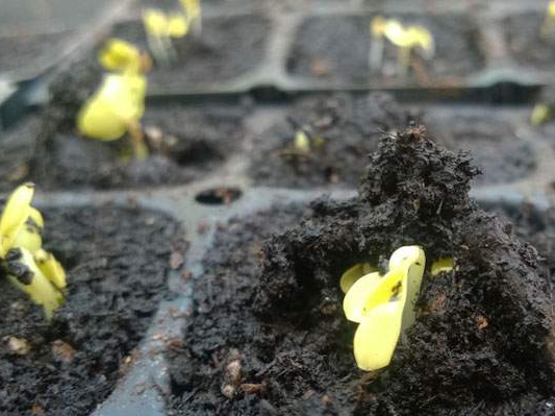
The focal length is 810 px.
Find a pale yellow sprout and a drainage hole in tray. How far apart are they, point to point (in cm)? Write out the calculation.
Pale yellow sprout: at (28, 251), depth ~ 8.4 cm
Drainage hole in tray: at (219, 196), depth ~ 10.8 cm
Difference in the image plane ~ 1.7 cm
Depth difference = 10.8 - 8.4 = 2.4 cm
Total distance = sqrt(difference in the image plane**2 + depth difference**2) = sqrt(1.7**2 + 2.4**2) = 2.9 cm
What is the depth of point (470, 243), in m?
0.077
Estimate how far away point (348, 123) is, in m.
0.111
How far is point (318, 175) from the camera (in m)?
0.110
